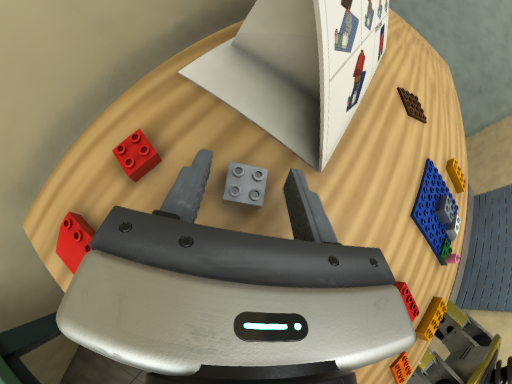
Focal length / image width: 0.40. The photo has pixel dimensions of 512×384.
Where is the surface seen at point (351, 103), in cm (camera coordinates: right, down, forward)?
(10.6, -9.8, 19.4)

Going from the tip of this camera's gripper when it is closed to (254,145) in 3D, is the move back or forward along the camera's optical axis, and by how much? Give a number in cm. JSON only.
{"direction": "forward", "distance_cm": 3.8}

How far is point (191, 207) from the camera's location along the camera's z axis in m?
0.09

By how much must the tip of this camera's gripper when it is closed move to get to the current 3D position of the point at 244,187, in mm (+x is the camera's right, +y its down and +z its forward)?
(-4, 13, 7)

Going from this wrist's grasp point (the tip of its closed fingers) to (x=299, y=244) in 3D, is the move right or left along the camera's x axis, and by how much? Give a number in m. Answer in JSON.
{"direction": "right", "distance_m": 0.020}

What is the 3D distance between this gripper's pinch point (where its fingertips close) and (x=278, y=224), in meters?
0.06

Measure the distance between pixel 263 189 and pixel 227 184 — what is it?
0.094ft

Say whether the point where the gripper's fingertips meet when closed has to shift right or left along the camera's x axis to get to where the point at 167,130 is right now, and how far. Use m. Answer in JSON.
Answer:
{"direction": "left", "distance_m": 0.080}

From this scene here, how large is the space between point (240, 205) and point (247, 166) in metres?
0.03

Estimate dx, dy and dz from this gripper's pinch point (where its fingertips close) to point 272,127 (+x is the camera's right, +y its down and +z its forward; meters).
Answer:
(0.021, -0.048, 0.044)

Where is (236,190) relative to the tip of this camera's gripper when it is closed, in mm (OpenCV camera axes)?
(-10, 15, 4)

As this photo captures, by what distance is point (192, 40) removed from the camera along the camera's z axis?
250 mm

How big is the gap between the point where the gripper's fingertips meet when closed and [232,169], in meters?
0.02

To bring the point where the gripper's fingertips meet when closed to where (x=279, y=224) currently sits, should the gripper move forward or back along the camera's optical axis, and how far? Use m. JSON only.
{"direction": "forward", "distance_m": 0.025}

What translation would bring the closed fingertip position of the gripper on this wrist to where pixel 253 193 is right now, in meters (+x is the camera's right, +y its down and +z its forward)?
(0.003, 0.018, 0.006)

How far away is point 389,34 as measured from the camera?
1.254 ft

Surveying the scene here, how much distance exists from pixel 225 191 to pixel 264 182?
32 mm

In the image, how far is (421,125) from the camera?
278 millimetres

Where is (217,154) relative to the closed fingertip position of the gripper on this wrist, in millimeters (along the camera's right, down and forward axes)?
(-30, -18, 29)

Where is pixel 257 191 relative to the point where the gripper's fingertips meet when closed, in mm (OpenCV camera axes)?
(6, 16, 5)
